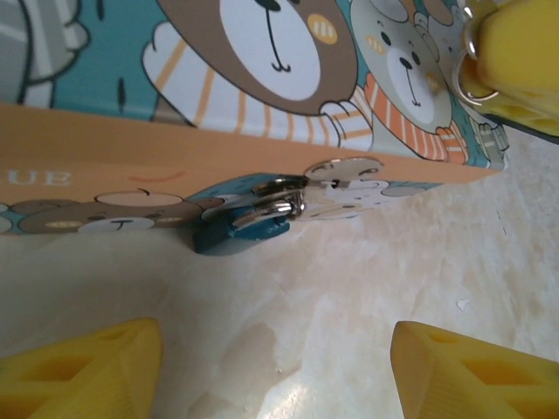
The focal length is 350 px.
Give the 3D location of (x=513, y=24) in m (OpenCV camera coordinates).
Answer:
(0.056, -0.044, 0.080)

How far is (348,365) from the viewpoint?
14.7 centimetres

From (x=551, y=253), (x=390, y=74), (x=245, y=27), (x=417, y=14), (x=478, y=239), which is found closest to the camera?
(x=245, y=27)

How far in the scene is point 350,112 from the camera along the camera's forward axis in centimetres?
7.4

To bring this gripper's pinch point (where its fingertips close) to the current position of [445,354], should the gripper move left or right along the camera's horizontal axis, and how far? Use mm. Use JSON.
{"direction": "right", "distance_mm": 35}

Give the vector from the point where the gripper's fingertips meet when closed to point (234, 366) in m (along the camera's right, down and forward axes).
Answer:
(-0.014, 0.019, 0.024)

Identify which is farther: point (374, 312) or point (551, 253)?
point (551, 253)

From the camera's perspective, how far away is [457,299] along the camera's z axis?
213mm

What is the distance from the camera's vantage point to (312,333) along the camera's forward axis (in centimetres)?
14.1

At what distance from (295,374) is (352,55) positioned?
11.1 centimetres

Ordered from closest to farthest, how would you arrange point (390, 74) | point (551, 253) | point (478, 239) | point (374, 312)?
point (390, 74)
point (374, 312)
point (478, 239)
point (551, 253)

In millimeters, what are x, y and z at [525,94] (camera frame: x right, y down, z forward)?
(65, -30, 87)

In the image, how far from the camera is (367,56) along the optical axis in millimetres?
84

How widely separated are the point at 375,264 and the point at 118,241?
0.405 ft

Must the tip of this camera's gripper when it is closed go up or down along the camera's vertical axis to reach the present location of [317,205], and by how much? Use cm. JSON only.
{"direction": "up", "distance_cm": 3.7}

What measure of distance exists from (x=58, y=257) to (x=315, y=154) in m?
0.078

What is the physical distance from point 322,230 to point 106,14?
0.419 ft

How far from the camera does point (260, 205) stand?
0.100 m

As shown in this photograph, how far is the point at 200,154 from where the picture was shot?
0.205 feet

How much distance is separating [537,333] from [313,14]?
0.312 meters

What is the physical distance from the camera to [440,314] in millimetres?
198

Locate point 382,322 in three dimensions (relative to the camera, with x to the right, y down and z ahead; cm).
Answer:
(5.3, 5.4, 16.7)

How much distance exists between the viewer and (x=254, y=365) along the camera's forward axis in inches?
4.80

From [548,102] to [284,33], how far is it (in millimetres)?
73

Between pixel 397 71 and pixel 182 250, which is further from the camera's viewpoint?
pixel 182 250

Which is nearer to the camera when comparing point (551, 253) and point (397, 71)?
point (397, 71)

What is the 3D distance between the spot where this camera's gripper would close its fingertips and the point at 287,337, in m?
0.042
